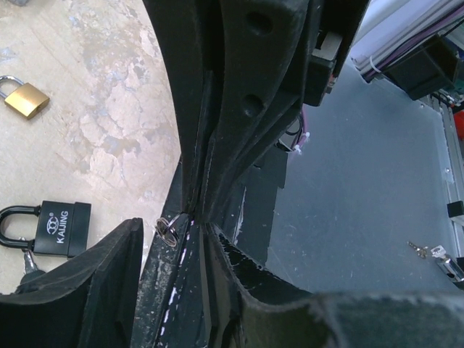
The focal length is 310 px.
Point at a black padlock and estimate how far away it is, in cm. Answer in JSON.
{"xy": [61, 233], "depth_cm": 29.7}
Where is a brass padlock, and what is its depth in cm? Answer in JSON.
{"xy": [27, 101], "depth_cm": 34.7}
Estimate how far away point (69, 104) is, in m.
0.380
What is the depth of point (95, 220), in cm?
34.0
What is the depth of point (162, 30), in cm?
10.2
